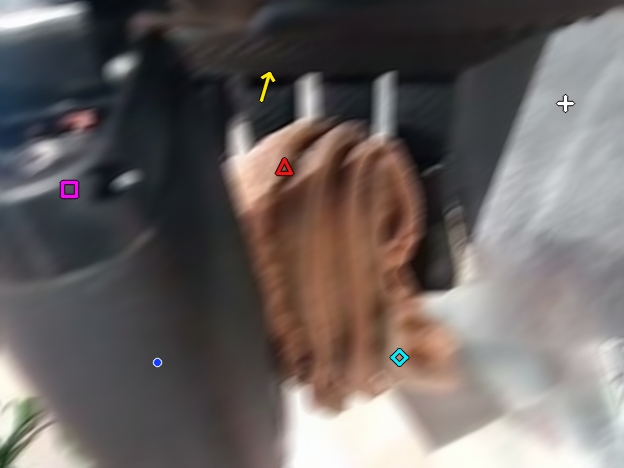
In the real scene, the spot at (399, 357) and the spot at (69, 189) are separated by 8 centimeters, point to point.
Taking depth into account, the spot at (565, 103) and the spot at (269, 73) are 68 centimeters apart.
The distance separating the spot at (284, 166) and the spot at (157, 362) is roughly 5 centimeters.
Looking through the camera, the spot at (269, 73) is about 8 centimeters away.
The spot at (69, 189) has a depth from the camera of 5 centimeters.
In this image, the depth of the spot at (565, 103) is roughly 66 centimeters.
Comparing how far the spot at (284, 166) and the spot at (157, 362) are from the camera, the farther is the spot at (284, 166).
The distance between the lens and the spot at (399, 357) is 11 centimeters.
